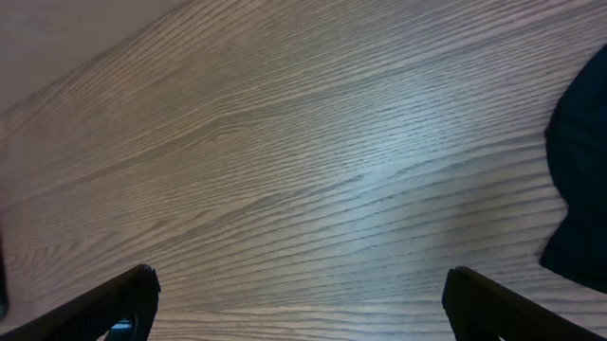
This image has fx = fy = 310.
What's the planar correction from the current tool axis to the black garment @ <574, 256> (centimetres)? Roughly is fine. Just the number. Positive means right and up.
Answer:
[21, -8]
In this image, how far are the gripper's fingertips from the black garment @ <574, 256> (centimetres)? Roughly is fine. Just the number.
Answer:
25
